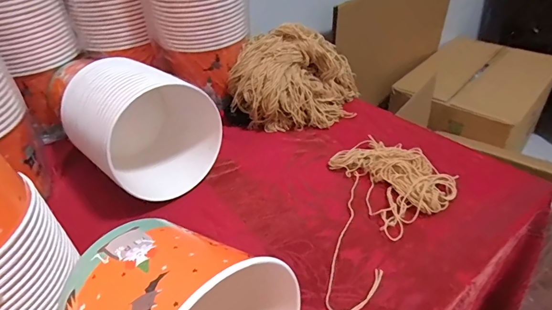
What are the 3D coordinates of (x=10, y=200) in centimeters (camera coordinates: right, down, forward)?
(-22.7, 3.9, 31.0)

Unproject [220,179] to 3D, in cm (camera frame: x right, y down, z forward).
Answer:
(-8.3, 3.7, 54.8)

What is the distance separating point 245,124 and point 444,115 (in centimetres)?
92.5

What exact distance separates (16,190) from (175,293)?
0.652 feet

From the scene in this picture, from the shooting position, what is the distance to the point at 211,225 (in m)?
0.478

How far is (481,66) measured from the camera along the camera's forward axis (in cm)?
157.6

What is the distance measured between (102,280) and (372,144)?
1.435ft

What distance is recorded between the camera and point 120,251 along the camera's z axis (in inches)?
11.18

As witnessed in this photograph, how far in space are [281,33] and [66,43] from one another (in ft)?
1.232

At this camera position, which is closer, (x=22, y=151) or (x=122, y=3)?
(x=22, y=151)

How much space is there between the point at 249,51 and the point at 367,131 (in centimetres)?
25.9

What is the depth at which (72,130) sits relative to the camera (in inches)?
19.96

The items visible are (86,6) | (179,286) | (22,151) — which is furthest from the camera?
(86,6)

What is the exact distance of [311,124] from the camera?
646 millimetres

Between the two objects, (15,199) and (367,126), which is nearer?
(15,199)

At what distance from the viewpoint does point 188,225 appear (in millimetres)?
476

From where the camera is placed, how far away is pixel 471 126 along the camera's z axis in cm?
126.8

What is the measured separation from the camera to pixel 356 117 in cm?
66.6

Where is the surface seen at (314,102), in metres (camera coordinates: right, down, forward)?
(0.067, -0.092, 0.636)

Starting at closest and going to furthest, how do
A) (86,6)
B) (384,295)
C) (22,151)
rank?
(384,295), (22,151), (86,6)

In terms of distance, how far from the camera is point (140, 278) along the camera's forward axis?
0.826ft

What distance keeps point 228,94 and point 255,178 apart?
21.6 centimetres

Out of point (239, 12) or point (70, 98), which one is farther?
point (239, 12)
